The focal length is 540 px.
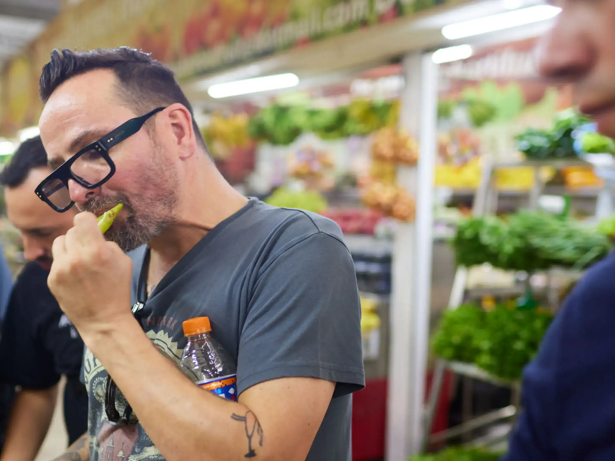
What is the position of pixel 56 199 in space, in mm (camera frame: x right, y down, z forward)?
(-472, -58, 1013)

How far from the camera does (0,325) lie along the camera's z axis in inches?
64.7

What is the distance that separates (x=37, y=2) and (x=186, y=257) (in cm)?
1317

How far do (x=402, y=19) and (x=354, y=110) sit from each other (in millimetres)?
998

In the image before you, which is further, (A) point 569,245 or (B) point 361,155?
(B) point 361,155

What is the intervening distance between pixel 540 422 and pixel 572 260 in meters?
2.15

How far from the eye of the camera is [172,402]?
0.77 meters

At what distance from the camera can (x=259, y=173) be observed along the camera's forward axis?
6.31 m

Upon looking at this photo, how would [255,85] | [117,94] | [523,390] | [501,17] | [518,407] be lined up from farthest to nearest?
[255,85] > [518,407] > [501,17] > [117,94] > [523,390]

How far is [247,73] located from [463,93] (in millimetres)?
2561

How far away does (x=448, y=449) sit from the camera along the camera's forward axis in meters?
2.77

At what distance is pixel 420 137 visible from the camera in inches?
111

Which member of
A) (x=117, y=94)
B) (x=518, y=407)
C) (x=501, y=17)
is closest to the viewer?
(x=117, y=94)

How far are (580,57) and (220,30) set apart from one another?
348 cm

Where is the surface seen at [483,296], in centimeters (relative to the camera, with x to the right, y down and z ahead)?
(124, 46, 384)

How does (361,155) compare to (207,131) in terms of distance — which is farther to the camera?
(361,155)

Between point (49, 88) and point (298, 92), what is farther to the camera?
point (298, 92)

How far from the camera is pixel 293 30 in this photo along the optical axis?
3032mm

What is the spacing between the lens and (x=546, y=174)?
440cm

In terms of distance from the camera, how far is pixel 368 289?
3.62 metres

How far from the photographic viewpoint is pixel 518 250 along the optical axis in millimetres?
2537

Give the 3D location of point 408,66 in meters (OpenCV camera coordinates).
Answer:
(0.51, -0.83, 2.77)

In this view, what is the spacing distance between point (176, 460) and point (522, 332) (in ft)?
6.72
